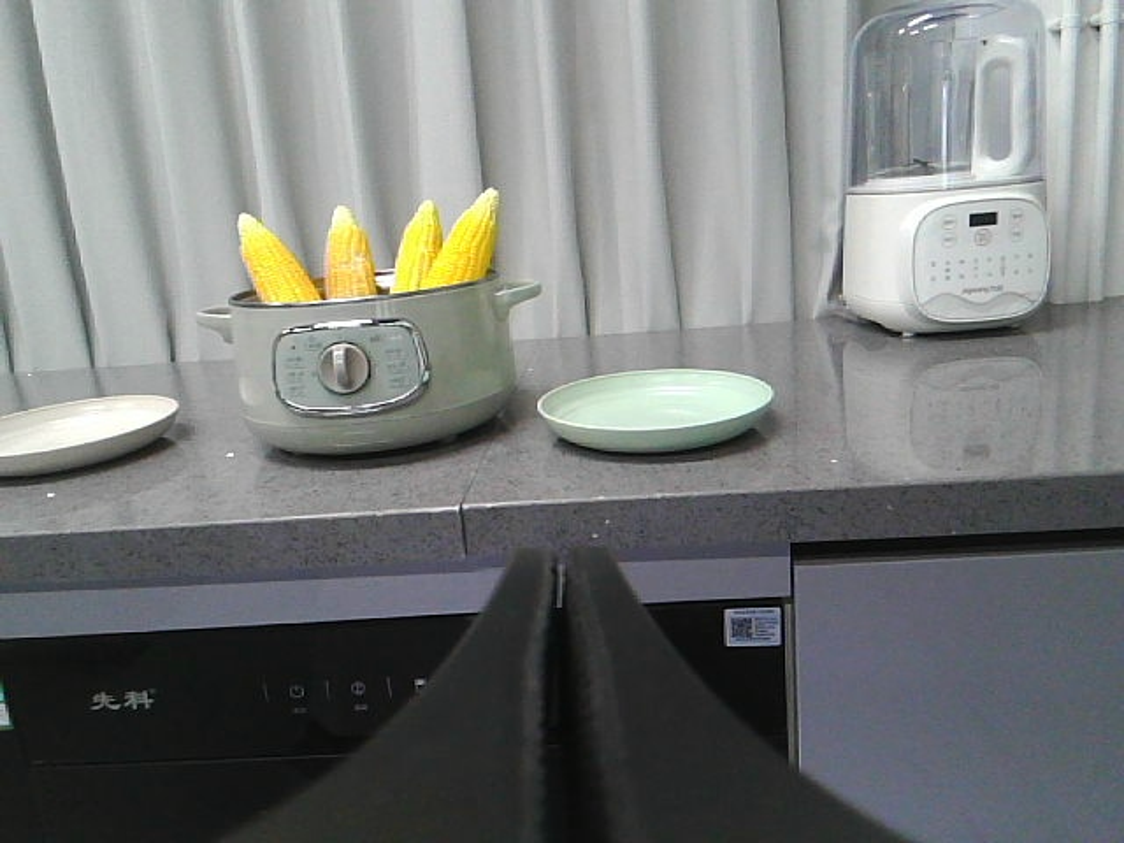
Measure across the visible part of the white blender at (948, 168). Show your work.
Real size ≈ 23.2 cm
Endpoints: (849, 168), (1044, 168)
Apparent size = 1044 - 849 = 195 px
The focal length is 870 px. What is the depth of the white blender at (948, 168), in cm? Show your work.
Depth = focal length · real size / apparent size = 870 · 23.2 / 195 = 103.5 cm
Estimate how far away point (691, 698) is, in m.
0.081
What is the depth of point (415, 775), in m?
0.066
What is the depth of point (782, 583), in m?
0.626
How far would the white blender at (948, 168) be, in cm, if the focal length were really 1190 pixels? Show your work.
Depth = focal length · real size / apparent size = 1190 · 23.2 / 195 = 141.6 cm
